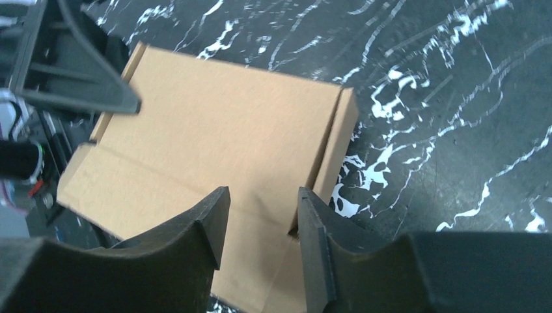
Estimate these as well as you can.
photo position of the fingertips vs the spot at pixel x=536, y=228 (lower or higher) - Higher
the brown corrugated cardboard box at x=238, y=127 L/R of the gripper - Left
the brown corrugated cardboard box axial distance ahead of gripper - 5.0 centimeters
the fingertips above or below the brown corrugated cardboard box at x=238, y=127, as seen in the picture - Below
